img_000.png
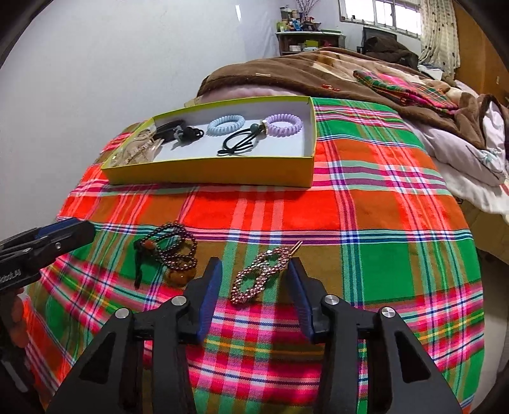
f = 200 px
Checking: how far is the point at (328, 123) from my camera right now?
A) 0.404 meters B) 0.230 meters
B
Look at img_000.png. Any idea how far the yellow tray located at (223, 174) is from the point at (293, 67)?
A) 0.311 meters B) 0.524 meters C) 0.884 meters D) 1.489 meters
B
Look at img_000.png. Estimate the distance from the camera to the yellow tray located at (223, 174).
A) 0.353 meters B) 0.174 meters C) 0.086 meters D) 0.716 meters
B
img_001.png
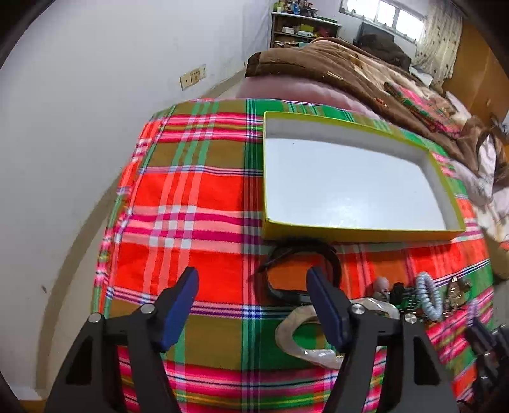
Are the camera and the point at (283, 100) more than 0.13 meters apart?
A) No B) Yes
B
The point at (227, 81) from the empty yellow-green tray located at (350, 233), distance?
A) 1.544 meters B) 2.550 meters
A
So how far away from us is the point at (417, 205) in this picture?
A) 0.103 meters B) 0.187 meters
B
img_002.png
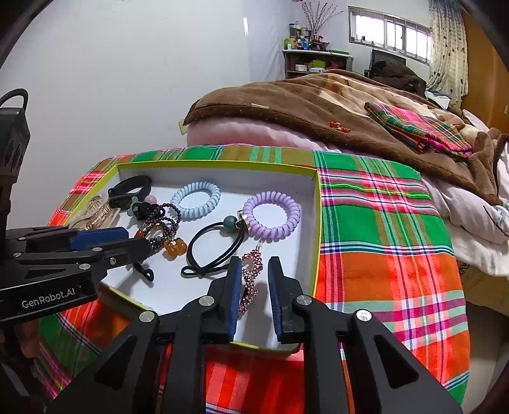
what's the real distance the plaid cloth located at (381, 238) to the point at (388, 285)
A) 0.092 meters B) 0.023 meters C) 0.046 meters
C
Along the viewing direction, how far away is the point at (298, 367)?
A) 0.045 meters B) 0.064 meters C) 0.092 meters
C
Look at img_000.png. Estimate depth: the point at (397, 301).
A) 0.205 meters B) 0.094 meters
B
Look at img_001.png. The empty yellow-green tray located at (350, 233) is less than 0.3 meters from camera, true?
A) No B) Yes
B
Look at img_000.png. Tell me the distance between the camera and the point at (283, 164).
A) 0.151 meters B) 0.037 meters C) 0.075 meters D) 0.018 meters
A
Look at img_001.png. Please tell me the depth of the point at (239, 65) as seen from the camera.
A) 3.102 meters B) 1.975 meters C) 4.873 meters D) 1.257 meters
D
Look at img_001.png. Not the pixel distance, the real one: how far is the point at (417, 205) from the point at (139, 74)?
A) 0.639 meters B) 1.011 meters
B
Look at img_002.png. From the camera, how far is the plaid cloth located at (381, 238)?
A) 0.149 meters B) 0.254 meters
A
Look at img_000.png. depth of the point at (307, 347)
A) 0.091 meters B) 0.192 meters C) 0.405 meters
A
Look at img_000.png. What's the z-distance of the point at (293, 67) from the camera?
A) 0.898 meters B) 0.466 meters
B
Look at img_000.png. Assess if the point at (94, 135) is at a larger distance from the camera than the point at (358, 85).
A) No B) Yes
B
